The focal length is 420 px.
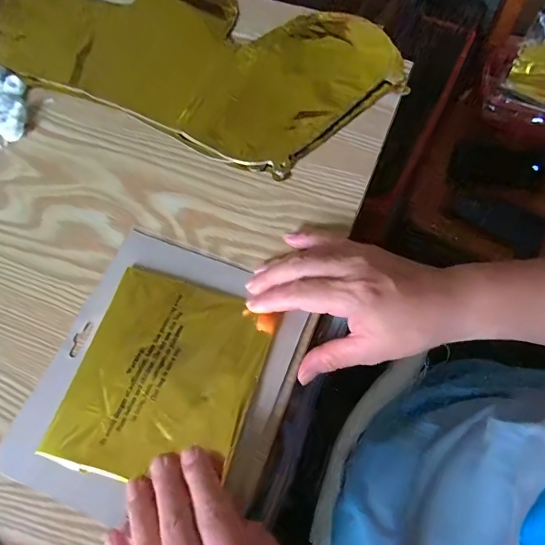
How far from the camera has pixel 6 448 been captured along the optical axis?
29.1 centimetres

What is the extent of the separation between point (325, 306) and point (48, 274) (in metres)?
0.23

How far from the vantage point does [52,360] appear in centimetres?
31.7

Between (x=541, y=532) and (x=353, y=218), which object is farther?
(x=353, y=218)

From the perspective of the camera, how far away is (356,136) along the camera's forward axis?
0.39 metres

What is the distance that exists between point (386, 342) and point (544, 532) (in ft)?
0.41

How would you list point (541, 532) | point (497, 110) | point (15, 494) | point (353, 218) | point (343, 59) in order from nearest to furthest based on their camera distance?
point (541, 532), point (15, 494), point (353, 218), point (343, 59), point (497, 110)

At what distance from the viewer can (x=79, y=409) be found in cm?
29.5

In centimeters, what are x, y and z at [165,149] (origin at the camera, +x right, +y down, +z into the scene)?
(-9.9, -11.5, 39.4)

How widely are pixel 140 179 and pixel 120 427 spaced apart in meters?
0.21

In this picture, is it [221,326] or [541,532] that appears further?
[221,326]

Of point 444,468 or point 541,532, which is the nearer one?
point 541,532

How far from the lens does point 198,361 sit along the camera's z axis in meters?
0.30

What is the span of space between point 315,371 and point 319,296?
0.191ft

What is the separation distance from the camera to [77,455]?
0.28m

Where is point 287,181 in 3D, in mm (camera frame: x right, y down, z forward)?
(13, -80, 374)

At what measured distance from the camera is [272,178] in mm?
376

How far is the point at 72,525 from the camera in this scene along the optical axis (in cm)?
27.2

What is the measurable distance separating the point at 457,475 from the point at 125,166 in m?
0.38

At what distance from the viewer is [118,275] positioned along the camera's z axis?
1.115 ft

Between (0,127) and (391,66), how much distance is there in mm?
383

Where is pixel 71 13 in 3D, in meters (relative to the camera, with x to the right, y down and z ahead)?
(-0.226, -0.291, 0.477)

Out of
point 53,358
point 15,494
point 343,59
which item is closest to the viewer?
point 15,494
